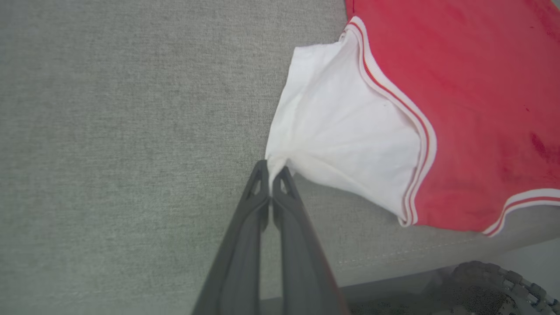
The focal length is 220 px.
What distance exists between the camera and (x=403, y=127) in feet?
0.508

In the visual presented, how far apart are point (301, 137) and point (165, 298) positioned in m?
0.127

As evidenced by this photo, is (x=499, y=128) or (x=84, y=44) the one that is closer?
(x=84, y=44)

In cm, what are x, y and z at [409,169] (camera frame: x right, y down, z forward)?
(9.5, 1.4, 15.2)

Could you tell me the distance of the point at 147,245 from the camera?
4.83 inches

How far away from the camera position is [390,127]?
153 mm

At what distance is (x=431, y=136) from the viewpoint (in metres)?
0.157

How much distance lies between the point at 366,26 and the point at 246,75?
10.6cm

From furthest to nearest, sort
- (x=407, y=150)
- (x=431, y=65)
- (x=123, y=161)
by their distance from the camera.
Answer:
(x=431, y=65) → (x=407, y=150) → (x=123, y=161)

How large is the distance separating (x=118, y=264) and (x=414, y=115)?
0.721 ft

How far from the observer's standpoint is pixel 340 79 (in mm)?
155

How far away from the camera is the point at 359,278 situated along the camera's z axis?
0.146 m

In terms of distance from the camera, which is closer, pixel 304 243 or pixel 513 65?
pixel 304 243

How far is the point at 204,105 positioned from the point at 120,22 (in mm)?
88

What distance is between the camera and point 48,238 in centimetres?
11.5

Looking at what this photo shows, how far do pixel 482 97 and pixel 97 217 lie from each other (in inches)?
11.85

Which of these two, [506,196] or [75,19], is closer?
[75,19]

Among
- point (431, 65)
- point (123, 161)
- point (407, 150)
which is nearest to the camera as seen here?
point (123, 161)

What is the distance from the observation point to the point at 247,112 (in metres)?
0.143

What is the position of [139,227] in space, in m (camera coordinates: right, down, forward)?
(-0.081, 0.045, 0.123)

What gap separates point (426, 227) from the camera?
0.159 meters

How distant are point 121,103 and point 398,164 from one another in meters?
0.189

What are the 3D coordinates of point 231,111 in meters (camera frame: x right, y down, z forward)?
(-0.031, -0.026, 0.142)
